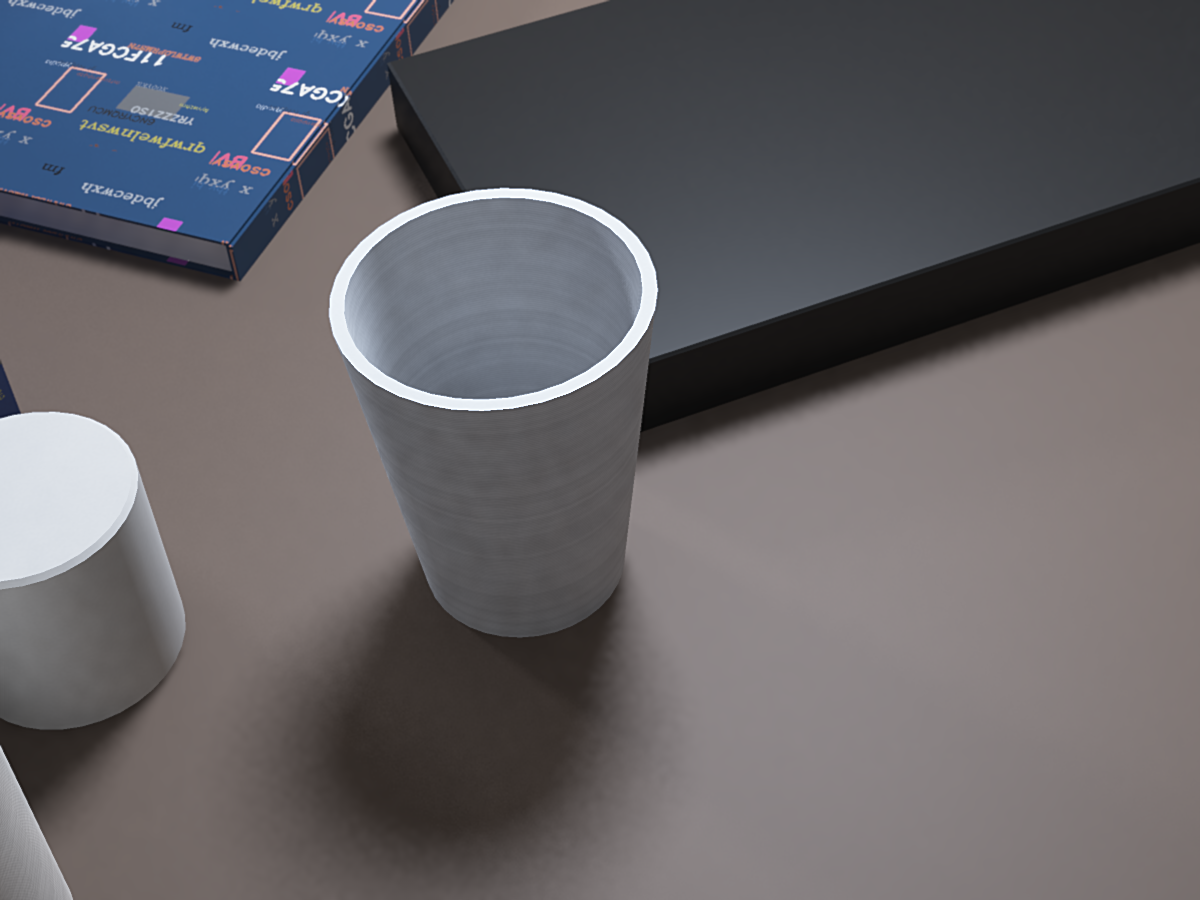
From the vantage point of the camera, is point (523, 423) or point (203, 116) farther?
point (203, 116)

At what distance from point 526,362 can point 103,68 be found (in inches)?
8.22

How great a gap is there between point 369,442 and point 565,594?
0.266ft

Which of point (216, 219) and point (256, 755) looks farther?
point (216, 219)

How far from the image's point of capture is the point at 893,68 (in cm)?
53.9

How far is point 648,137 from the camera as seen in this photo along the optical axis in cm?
52.3

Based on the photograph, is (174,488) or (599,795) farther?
(174,488)

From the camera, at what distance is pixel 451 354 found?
1.434 ft

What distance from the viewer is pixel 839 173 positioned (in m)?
0.509

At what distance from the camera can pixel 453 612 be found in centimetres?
44.2

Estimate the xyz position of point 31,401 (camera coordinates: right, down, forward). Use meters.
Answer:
(-0.146, -0.013, 0.500)

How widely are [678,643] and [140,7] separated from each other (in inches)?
11.39

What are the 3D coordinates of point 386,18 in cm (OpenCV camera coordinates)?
(-6.5, -13.1, 58.7)

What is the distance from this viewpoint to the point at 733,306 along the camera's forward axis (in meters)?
0.476

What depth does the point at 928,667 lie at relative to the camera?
0.428 meters

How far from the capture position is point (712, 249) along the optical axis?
491 mm

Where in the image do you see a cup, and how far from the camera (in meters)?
(497, 329), 0.437 meters

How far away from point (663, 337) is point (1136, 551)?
12.2 centimetres
